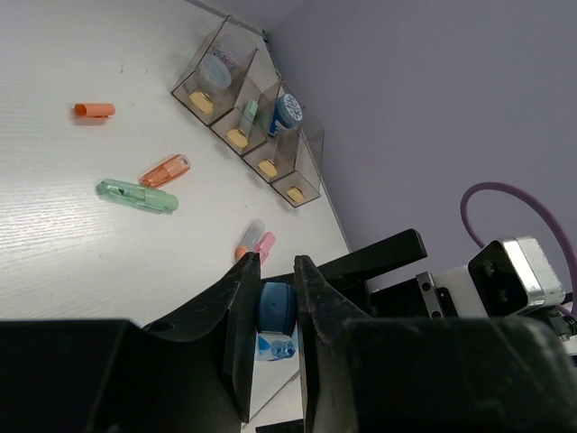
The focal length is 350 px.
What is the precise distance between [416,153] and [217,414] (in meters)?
0.797

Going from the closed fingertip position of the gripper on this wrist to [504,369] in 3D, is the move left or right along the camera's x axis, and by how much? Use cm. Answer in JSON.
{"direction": "right", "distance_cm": 2.6}

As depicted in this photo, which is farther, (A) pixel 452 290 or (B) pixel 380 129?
(B) pixel 380 129

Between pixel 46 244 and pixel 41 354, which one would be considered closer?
pixel 41 354

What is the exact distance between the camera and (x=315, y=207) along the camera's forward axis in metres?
0.786

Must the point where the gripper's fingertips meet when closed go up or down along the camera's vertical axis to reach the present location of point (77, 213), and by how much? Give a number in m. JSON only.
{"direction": "up", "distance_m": 0.025}

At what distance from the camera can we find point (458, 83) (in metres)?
0.717

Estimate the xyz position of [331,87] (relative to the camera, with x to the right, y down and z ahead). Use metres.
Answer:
(0.099, -0.328, 0.865)

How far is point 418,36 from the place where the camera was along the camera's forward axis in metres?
0.743

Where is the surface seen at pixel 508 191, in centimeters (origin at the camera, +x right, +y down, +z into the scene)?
(43.4, -6.0, 70.0)

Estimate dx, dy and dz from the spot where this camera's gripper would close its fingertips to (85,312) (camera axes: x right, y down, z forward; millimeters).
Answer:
(-197, 73, 195)

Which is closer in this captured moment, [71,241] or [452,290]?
[452,290]

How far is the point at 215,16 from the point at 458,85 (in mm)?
521

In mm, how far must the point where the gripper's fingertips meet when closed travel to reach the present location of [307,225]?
591

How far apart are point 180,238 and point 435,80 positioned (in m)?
0.615

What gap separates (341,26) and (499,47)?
13.62 inches

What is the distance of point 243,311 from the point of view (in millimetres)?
85

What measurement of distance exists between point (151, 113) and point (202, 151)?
0.093 metres

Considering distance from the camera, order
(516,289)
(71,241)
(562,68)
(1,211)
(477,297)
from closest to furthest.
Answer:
1. (516,289)
2. (477,297)
3. (1,211)
4. (71,241)
5. (562,68)

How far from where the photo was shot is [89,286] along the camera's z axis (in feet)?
1.167

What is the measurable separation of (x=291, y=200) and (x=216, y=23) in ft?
1.311

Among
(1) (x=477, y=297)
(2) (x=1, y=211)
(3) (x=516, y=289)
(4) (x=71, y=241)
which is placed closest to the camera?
(3) (x=516, y=289)

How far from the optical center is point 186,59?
23.77 inches

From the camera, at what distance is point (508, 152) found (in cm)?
68.8

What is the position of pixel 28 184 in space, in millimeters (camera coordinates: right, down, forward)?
(-258, -36, 343)

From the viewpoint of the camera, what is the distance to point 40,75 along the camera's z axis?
389 millimetres

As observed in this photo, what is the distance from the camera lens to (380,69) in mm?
795
